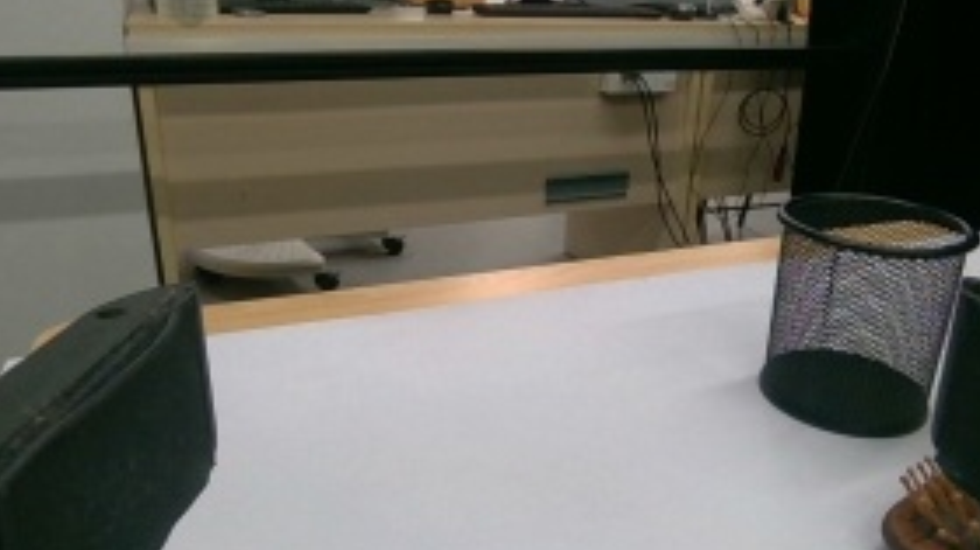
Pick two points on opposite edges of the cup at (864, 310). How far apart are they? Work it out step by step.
Actual size ≈ 12.5 cm
Edges: (844, 433), (883, 198)
Size in the image = √((883 − 844)² + (433 − 198)²) = 238 px
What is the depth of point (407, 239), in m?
2.481
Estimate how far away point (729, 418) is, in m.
0.377
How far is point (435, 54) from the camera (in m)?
1.181
